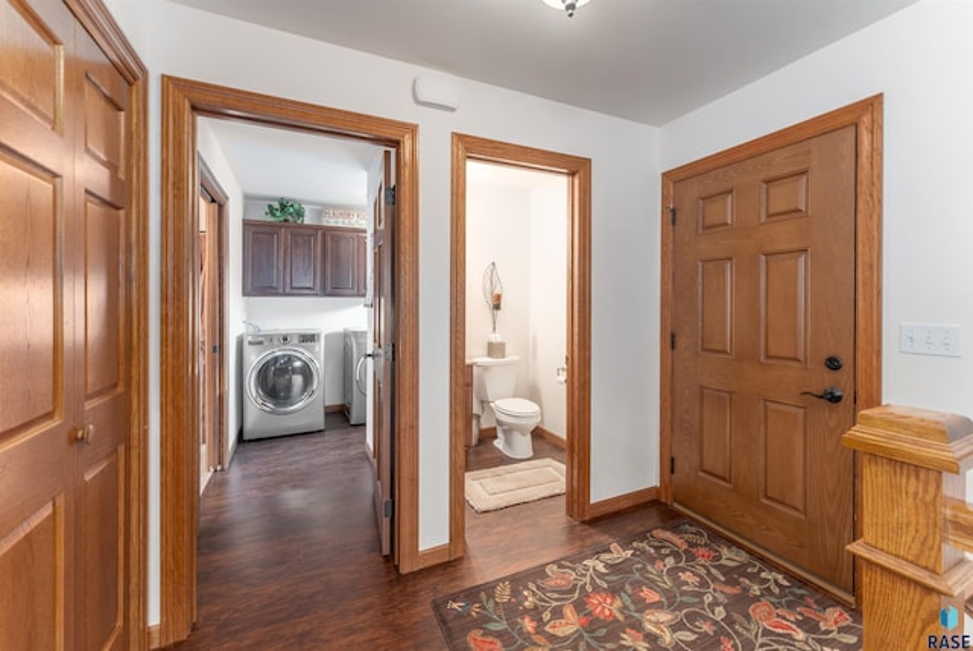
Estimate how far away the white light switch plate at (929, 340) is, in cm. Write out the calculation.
Edge pixels: (898, 338), (961, 341)
Physical span ≈ 23.6 cm
Apparent span = sqrt((961 - 898)^2 + (341 - 338)^2) = 63 px
Focal length ≈ 420 px
Distance = focal length * physical span / apparent span = 420 * 23.6 / 63 = 157.3 cm
